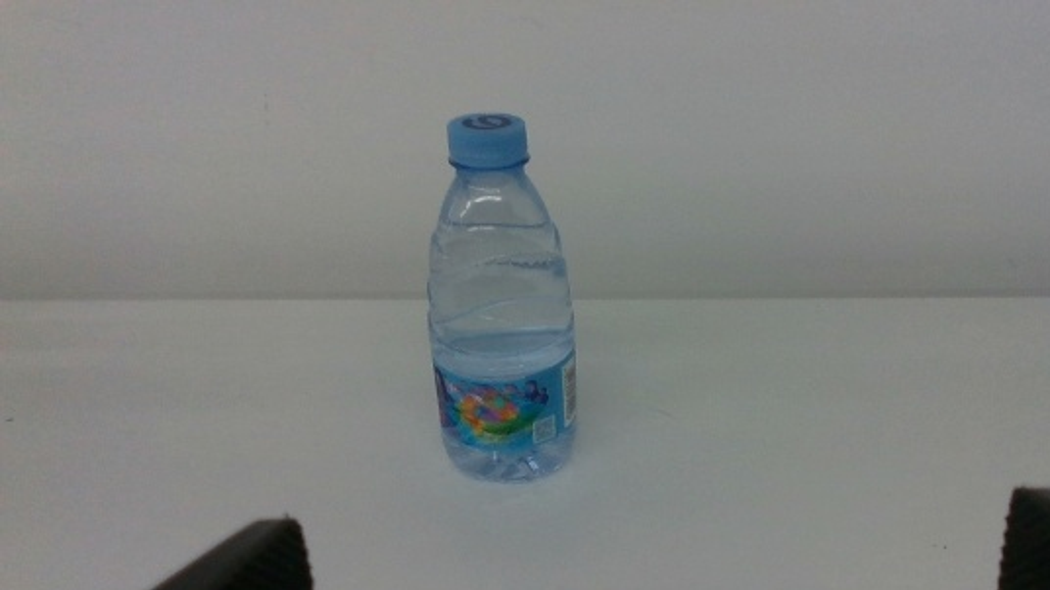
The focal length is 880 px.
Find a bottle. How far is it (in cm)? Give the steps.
Pixel: (498, 287)
Edges: (491, 113), (508, 481)
Span in pixels = √((508 − 491)² + (481 − 113)²) = 368 px
True span ≈ 16.0 cm
Depth = focal length × true span ÷ span in pixels = 880 × 16.0 ÷ 368 = 38.3 cm
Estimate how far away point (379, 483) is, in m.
0.425
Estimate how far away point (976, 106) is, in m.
0.585
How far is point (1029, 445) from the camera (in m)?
0.461
